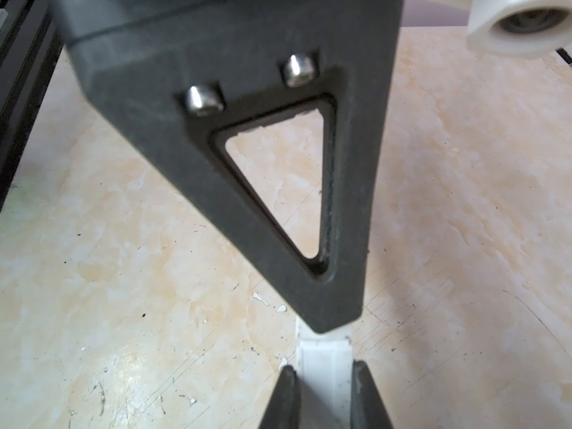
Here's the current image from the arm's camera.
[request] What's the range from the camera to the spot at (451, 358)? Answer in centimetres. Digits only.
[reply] 20
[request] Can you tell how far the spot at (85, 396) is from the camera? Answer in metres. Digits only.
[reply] 0.20
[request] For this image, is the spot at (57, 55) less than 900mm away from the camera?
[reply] yes
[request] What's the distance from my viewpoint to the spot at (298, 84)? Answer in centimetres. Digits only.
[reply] 6
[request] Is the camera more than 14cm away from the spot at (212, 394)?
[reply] yes
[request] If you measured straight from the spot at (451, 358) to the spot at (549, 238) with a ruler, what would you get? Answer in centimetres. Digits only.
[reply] 16
